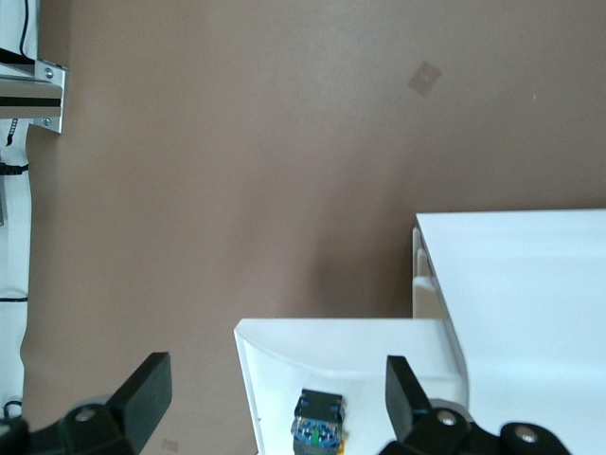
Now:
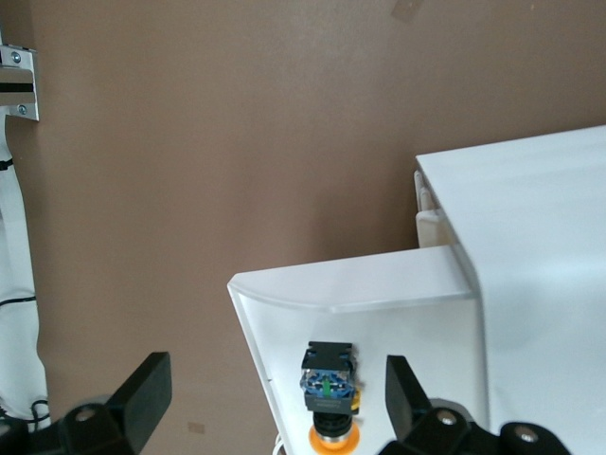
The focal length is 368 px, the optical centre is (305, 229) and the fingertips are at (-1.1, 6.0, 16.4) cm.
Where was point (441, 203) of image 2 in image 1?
[436, 273]
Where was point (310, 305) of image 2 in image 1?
[307, 363]
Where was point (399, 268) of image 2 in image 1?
[394, 338]
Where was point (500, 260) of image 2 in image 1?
[487, 352]
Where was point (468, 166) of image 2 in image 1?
[464, 235]
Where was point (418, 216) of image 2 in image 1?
[415, 282]
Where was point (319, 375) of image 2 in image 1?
[310, 424]
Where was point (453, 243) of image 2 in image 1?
[445, 318]
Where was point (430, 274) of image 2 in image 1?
[422, 349]
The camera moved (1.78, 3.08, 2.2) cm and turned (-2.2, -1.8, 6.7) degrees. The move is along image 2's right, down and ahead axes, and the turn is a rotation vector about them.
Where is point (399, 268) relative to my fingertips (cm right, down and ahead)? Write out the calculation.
Match in image 1: (394, 338)
Lens distortion: small
Corrected for the turn = (394, 338) rotated by (2.2, 1.8, -6.7) degrees = (417, 312)
Shift in y = 312 - 268 = 44 px
Pixels from centre = 312 - 229 = 83 px
Depth = (focal length * move down - pixels from centre * move ahead) / shift = (368 * 3.08 - 83 * 2.2) / 44 = (1133.44 - 182.6) / 44 = 950.84 / 44 = 21.6 cm
Right of the camera = (x - centre x) * depth / focal length = (399 - 305) * 21.6 / 368 = 5.5 cm
Down from the camera = (y - centre y) * depth / focal length = (268 - 229) * 21.6 / 368 = 2.3 cm
Offset = (right, down, depth) - fingertips = (5.5, 2.3, 21.6) - (-1.1, 6.0, 16.4) = (6.6, -3.7, 5.2) cm
Between the fingers? no
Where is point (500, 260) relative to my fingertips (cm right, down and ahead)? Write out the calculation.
Match in image 1: (487, 352)
Lens distortion: small
Corrected for the turn = (487, 352) rotated by (2.2, 1.8, -6.7) degrees = (512, 316)
Shift in y = 316 - 260 = 56 px
Pixels from centre = 316 - 229 = 87 px
Depth = (focal length * move down - pixels from centre * move ahead) / shift = (368 * 3.08 - 87 * 2.2) / 56 = (1133.44 - 191.4) / 56 = 942.04 / 56 = 16.8 cm
Right of the camera = (x - centre x) * depth / focal length = (500 - 305) * 16.8 / 368 = 8.9 cm
Down from the camera = (y - centre y) * depth / focal length = (260 - 229) * 16.8 / 368 = 1.4 cm
Offset = (right, down, depth) - fingertips = (8.9, 1.4, 16.8) - (-1.1, 6.0, 16.4) = (10.0, -4.6, 0.4) cm
Between the fingers? no
